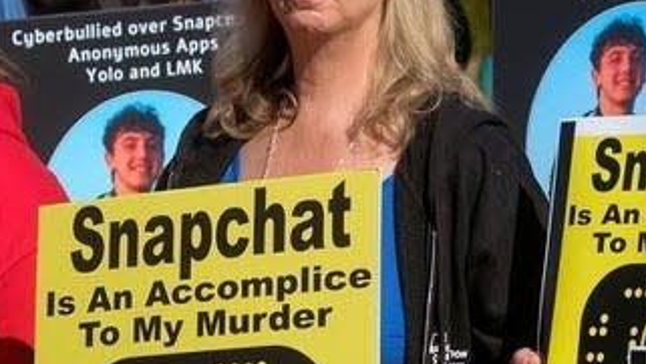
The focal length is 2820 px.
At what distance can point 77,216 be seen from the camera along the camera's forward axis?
415cm

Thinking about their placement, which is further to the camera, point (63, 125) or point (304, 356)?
point (63, 125)

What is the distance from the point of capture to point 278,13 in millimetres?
4490

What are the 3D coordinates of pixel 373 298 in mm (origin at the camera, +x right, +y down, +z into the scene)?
(71, 164, 3957)

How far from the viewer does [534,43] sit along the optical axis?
6416 millimetres

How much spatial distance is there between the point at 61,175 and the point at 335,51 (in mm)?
2097

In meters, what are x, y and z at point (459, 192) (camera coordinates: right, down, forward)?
(0.20, 0.02, 4.23)

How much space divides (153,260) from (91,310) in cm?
12

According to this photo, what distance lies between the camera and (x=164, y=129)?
6.52 m

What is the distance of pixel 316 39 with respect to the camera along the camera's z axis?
4.45 metres

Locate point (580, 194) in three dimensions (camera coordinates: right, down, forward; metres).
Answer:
(0.39, 0.02, 4.24)

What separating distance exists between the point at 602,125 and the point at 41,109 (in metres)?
2.55

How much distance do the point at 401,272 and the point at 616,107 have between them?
205 centimetres

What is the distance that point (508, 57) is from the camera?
645 centimetres

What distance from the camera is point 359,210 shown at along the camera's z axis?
156 inches

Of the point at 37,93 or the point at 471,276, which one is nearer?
the point at 471,276

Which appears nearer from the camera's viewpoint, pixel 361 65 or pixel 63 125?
pixel 361 65

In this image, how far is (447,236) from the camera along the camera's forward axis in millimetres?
4216

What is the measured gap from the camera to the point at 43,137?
6.60 metres

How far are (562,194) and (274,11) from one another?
1.98ft

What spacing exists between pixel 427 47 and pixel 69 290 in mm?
719
